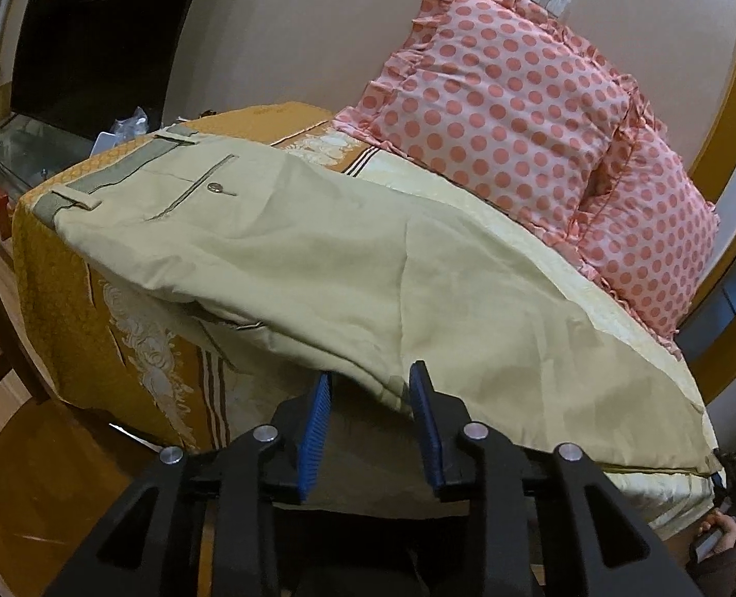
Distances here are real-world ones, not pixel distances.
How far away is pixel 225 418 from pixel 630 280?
0.743 meters

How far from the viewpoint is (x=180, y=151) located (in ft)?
0.763

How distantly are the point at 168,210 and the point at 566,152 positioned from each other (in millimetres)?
627

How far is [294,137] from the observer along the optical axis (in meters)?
0.399

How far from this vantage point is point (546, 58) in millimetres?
400

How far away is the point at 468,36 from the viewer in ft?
1.357

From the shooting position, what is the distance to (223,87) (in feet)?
2.050

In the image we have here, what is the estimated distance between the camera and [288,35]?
533 millimetres

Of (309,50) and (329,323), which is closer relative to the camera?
(329,323)

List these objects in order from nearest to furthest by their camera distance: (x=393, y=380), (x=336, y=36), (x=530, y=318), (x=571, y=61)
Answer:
(x=393, y=380)
(x=530, y=318)
(x=571, y=61)
(x=336, y=36)

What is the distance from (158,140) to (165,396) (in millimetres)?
239

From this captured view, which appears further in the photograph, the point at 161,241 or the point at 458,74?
the point at 458,74

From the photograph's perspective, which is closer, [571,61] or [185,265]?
[185,265]

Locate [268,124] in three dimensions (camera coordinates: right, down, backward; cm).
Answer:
(-14.8, -25.5, -40.3)

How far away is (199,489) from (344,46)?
76.8cm

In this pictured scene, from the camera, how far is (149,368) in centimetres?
18.2

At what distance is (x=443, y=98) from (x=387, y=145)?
0.446 feet

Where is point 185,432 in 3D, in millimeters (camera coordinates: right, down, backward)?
(-147, 108, -210)

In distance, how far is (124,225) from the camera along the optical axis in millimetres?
145

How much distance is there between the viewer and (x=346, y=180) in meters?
0.301

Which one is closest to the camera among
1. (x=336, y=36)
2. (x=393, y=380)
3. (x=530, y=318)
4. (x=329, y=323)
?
(x=393, y=380)

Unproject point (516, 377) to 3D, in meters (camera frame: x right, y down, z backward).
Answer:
(0.109, 0.059, -0.212)

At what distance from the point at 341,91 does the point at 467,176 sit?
13.84 inches
